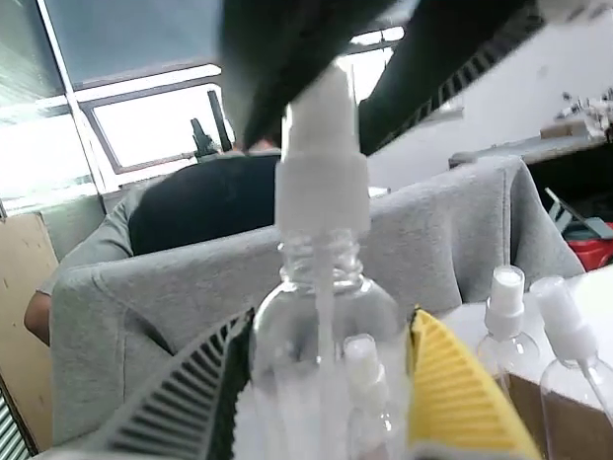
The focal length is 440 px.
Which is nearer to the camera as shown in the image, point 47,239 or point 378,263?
point 378,263

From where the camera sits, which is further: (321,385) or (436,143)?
(436,143)

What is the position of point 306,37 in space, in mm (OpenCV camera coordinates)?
(0, -33, 76)

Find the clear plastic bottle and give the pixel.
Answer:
(320, 335)

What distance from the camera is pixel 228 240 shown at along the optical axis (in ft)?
1.139

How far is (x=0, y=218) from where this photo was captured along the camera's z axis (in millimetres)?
823

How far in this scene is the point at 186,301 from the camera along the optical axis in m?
0.351

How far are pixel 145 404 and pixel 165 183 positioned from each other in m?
0.599

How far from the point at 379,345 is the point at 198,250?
0.257 m

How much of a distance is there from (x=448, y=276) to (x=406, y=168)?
1592mm

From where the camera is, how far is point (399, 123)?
12.1 centimetres

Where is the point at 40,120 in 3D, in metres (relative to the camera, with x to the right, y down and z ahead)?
(-0.753, -0.309, 1.265)

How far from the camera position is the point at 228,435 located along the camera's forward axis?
0.286ft

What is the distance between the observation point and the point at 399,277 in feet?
1.379

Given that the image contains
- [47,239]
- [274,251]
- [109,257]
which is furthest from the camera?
[47,239]

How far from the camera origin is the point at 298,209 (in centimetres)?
10.6

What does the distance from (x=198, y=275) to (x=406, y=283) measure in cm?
20.0

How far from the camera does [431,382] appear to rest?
0.309ft

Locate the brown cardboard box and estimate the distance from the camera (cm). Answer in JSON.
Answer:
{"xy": [527, 406], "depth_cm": 28.0}
